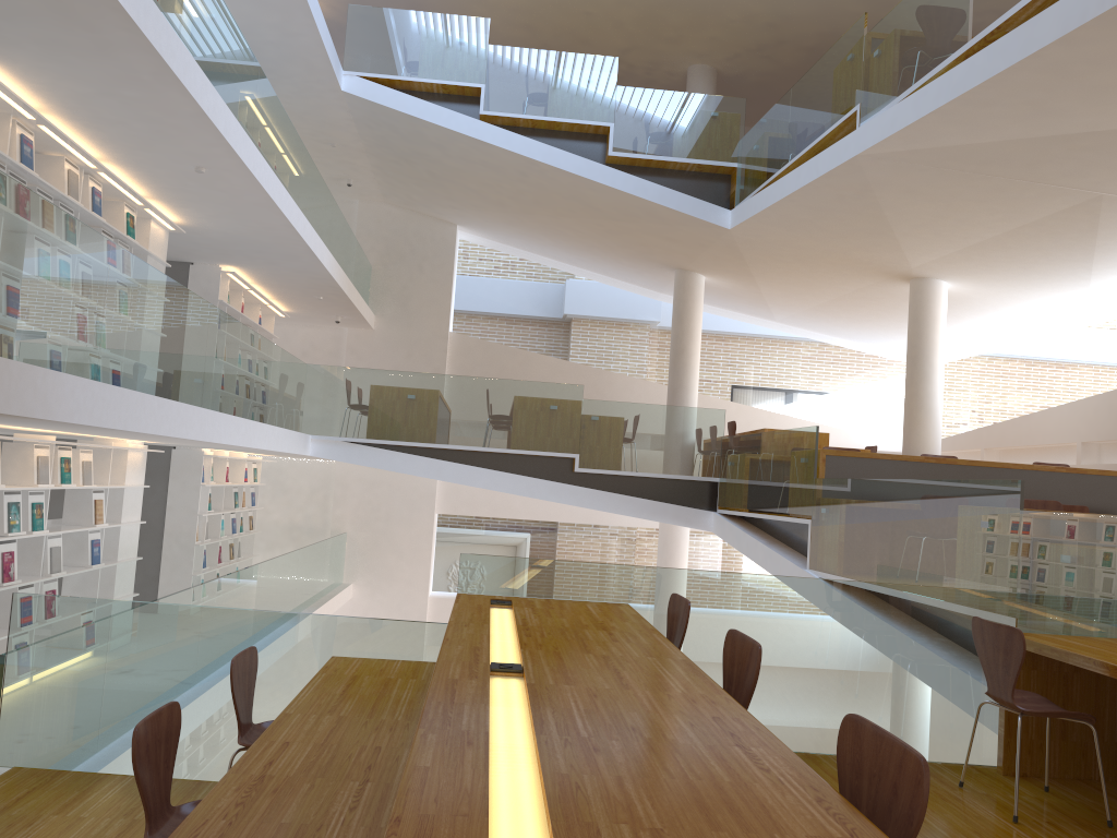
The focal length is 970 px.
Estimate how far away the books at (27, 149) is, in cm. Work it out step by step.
Edges: (26, 135), (27, 167)
Real span ≈ 20.7 cm
Span in the image = √((27 − 26)² + (167 − 135)²) = 32 px
Depth = focal length × real span / span in the image = 970 × 20.7 / 32 = 627.5 cm
